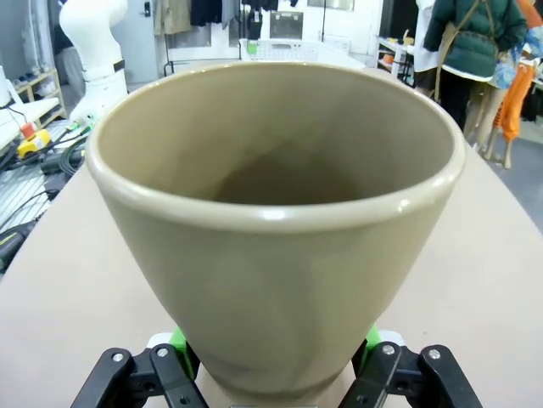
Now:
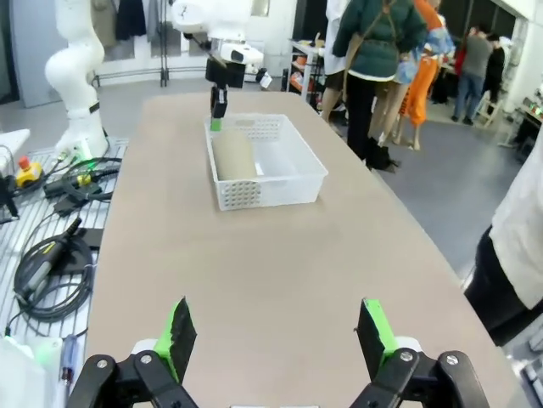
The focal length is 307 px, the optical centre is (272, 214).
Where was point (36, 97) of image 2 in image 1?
hidden
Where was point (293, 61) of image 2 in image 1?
[380, 59]
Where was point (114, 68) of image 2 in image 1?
[187, 55]
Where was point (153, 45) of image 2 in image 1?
[232, 34]
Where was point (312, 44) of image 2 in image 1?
[400, 42]
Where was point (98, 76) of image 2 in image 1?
[172, 62]
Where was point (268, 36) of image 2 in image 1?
[353, 32]
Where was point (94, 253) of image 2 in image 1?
hidden
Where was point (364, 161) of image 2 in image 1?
hidden
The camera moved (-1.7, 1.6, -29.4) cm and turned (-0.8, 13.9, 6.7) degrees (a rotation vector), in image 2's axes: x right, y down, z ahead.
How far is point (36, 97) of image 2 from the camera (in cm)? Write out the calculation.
Match in image 1: hidden, so can't triangulate
Estimated depth ≈ 296.2 cm
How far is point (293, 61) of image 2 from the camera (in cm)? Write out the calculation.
Match in image 1: (380, 59)
Lens distortion: too large to triangulate
Estimated depth ≈ 323.2 cm
